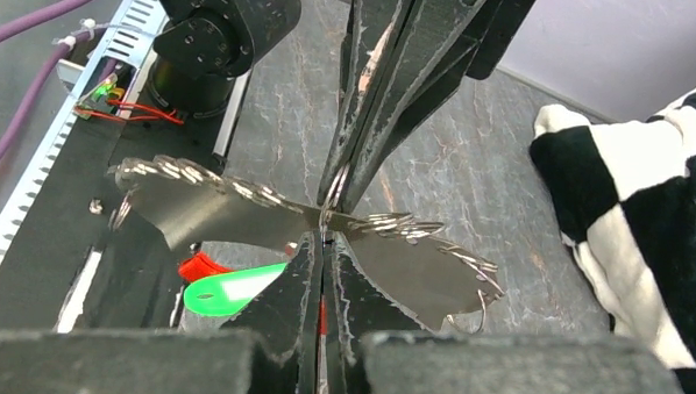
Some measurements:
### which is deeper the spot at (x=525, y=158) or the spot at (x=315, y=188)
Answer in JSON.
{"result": "spot at (x=525, y=158)"}

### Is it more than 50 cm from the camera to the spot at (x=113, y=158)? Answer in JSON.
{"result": false}

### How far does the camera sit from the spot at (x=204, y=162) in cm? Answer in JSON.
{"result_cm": 40.3}

